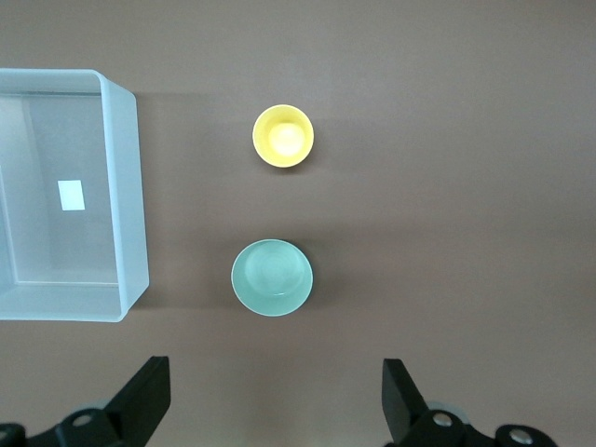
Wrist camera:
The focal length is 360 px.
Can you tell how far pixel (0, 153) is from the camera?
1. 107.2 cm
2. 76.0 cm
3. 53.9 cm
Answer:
3
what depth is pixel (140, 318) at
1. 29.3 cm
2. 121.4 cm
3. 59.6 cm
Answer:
3
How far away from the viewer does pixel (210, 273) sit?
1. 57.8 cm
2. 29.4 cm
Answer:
1
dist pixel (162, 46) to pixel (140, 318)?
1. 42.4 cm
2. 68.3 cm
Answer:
1
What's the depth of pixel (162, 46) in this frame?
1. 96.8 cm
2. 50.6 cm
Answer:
2
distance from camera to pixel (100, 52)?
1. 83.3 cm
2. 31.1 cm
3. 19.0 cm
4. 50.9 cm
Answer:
4
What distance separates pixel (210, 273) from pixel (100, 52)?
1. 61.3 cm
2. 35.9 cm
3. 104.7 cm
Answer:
2
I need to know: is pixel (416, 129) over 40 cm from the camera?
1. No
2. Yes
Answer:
2
